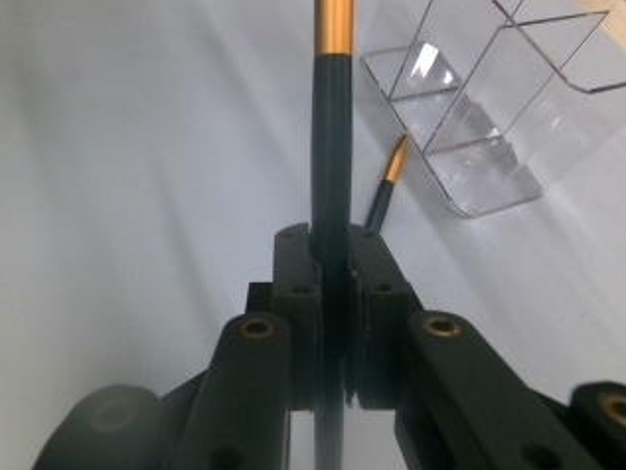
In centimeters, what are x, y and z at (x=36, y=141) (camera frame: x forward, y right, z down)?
(19.9, -13.4, -4.6)

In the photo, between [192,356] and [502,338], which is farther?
[502,338]

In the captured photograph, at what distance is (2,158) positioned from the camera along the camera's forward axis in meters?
0.191

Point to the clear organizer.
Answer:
(502,107)

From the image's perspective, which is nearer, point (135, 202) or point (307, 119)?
point (135, 202)

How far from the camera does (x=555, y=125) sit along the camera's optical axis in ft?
0.534

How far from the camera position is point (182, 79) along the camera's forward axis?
0.770 feet

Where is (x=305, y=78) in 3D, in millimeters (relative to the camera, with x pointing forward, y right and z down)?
(253, -5, -93)

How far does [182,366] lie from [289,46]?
199 mm

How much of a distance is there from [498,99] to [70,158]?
0.193 m

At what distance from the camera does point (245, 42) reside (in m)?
0.259

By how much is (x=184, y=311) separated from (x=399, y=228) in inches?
4.27

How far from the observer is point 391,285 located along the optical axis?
0.240 ft

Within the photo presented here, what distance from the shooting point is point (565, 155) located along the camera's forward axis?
0.193 meters

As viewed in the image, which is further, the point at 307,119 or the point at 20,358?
the point at 307,119

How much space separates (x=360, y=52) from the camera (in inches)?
10.76

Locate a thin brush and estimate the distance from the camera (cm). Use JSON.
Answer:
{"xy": [328, 147], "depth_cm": 7.6}

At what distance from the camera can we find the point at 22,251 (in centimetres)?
17.2

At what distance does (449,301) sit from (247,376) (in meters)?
0.158
